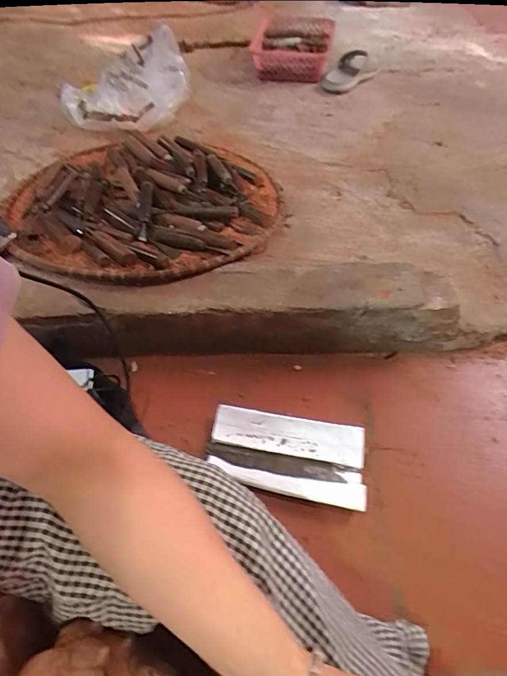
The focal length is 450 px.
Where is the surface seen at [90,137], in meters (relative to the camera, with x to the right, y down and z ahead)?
(-0.365, -0.450, 0.998)

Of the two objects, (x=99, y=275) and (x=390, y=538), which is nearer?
(x=390, y=538)

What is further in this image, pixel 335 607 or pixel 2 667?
pixel 335 607

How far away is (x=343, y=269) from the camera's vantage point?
0.724 m

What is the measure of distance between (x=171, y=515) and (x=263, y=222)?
0.562 m

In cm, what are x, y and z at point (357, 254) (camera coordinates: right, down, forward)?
(19.3, -15.5, 82.4)

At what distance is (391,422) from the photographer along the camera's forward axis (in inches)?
26.23

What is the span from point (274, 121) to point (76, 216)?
66.3 centimetres

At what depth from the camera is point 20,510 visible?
0.358 m

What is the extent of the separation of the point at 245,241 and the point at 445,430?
426mm

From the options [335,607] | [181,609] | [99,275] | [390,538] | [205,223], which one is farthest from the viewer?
[205,223]

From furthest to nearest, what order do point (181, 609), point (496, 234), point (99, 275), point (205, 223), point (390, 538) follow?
point (496, 234) > point (205, 223) > point (99, 275) > point (390, 538) > point (181, 609)

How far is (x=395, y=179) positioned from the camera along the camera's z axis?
3.372ft

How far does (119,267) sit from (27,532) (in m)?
0.406

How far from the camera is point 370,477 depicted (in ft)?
2.005

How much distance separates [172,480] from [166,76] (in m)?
1.001

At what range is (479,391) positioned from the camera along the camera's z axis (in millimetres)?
705

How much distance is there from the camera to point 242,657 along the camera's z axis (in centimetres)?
29.3

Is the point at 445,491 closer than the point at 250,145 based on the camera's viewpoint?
Yes

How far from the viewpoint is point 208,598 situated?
304mm

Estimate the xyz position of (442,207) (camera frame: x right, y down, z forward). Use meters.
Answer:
(0.426, -0.295, 1.004)

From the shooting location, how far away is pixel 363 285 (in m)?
0.704

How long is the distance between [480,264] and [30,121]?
1025mm
